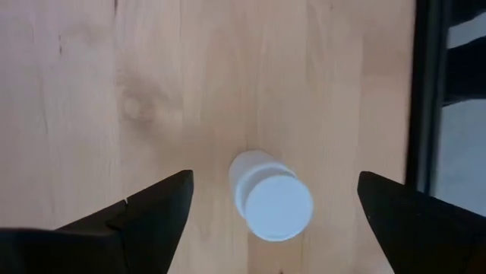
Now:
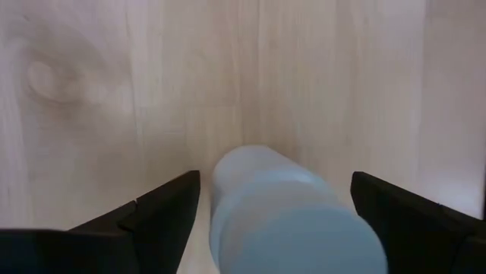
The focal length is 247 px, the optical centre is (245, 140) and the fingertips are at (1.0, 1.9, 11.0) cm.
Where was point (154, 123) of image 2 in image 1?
[195, 136]
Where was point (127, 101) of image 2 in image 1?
[179, 121]
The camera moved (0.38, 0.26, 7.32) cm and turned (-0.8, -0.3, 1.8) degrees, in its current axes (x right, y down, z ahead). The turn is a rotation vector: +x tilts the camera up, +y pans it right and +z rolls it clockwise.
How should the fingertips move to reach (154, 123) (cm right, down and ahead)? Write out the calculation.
Same point in image 1: (195, 136)
Lens distortion: small
Corrected for the turn = (195, 136) rotated by (0.8, 0.3, -1.8) degrees = (196, 134)
Parallax in x = 196 - 154 = 42 px
Pixels from centre = 196 - 245 = -49 px
Depth = (focal length × move right - pixels from centre × move ahead) / parallax = (247 × 0.38 - (-49) × 7.32) / 42 = (93.86 - (-358.68)) / 42 = 452.54 / 42 = 10.8 cm
Right of the camera = (x - centre x) × depth / focal length = (154 - 245) × 10.8 / 247 = -4.0 cm
Down from the camera = (y - centre y) × depth / focal length = (123 - 140) × 10.8 / 247 = -0.7 cm
From the fingertips = (right, down, depth) - fingertips = (-4.0, -0.7, 10.8) - (1.0, 1.9, 11.0) = (-5.0, -2.6, -0.2) cm
Between the fingers? no
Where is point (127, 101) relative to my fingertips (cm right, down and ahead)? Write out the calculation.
Same point in image 1: (179, 121)
Lens distortion: small
Corrected for the turn = (179, 121) rotated by (0.8, 0.3, -1.8) degrees = (180, 120)
Parallax in x = 180 - 127 = 53 px
Pixels from centre = 180 - 245 = -65 px
Depth = (focal length × move right - pixels from centre × move ahead) / parallax = (247 × 0.38 - (-65) × 7.32) / 53 = (93.86 - (-475.8)) / 53 = 569.66 / 53 = 10.7 cm
Right of the camera = (x - centre x) × depth / focal length = (127 - 245) × 10.7 / 247 = -5.1 cm
Down from the camera = (y - centre y) × depth / focal length = (101 - 140) × 10.7 / 247 = -1.7 cm
From the fingertips = (right, down, depth) - fingertips = (-5.1, -1.7, 10.7) - (1.0, 1.9, 11.0) = (-6.1, -3.6, -0.3) cm
Between the fingers? no
